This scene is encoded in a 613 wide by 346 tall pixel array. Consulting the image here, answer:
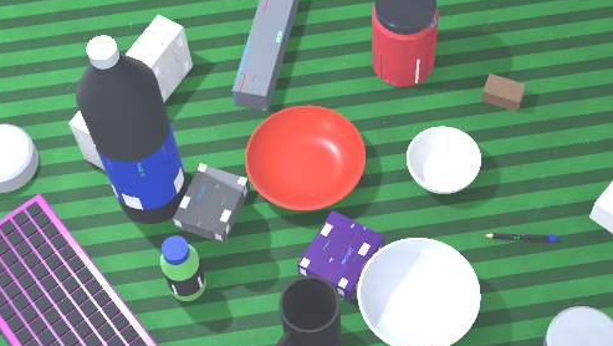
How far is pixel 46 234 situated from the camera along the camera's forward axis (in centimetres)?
132.4

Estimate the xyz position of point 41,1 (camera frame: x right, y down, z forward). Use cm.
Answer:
(-36.9, -23.8, 151.9)

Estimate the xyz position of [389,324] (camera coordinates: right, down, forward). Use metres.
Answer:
(0.096, 0.175, 1.259)

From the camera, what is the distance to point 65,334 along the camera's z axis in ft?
4.150

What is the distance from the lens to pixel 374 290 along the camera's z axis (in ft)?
4.158

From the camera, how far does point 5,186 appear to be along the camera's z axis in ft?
4.450

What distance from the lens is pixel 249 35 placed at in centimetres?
142.9

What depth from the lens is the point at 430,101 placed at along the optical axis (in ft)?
4.626

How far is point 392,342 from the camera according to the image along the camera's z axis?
47.39 inches

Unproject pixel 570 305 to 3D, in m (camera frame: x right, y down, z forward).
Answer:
(0.308, 0.155, 1.266)

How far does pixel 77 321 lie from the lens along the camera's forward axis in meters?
1.268

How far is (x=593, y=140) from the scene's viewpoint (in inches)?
53.97
